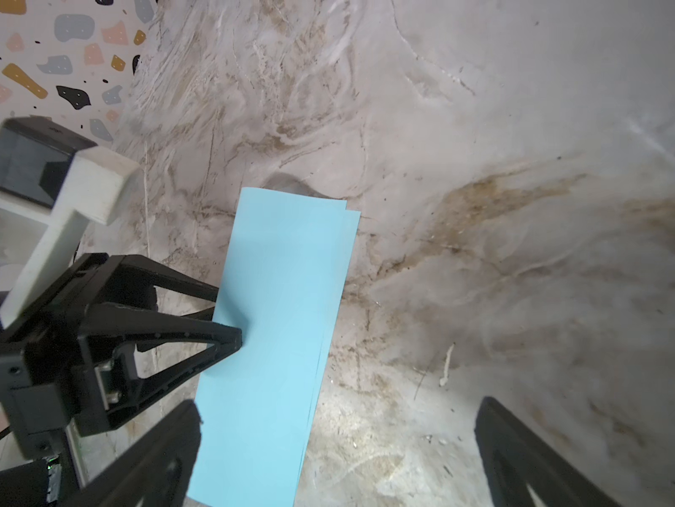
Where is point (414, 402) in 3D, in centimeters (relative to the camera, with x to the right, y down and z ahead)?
(3.7, 6.7, 13.8)

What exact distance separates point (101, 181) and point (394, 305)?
15.4cm

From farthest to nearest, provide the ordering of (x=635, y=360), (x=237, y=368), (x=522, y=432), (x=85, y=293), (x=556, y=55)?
(x=237, y=368)
(x=85, y=293)
(x=556, y=55)
(x=635, y=360)
(x=522, y=432)

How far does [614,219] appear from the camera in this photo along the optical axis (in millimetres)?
108

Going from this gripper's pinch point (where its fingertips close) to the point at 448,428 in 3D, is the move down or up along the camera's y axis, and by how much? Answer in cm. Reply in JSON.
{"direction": "down", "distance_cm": 2.3}

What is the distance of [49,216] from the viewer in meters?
0.131

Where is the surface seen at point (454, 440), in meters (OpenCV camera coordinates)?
(0.051, 0.077, 0.125)

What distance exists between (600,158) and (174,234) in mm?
339

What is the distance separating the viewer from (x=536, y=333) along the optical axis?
115mm

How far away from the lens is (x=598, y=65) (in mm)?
118

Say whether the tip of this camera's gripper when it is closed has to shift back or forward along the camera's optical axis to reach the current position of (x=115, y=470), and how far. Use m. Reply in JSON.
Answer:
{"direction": "back", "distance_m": 0.029}

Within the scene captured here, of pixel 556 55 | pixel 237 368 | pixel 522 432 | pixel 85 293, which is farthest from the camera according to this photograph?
pixel 237 368

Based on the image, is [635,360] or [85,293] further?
[85,293]

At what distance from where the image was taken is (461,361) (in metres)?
0.129

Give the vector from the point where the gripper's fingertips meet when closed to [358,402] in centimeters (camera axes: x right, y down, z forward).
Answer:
(1.2, 2.5, 5.9)

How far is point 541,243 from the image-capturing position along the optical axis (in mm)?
119

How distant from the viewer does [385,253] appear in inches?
6.29

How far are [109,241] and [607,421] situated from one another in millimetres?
542

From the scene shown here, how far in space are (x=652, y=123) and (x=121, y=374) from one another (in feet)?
0.866

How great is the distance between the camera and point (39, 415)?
13.3cm

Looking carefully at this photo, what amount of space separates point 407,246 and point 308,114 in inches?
5.12

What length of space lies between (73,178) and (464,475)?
21.2 cm

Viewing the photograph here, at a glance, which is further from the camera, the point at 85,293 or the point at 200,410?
the point at 200,410

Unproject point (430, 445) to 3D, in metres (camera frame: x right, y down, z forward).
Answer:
(0.043, 0.082, 0.130)

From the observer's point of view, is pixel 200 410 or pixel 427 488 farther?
pixel 200 410

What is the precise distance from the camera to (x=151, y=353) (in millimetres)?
289

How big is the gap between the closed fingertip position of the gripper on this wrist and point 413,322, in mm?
66
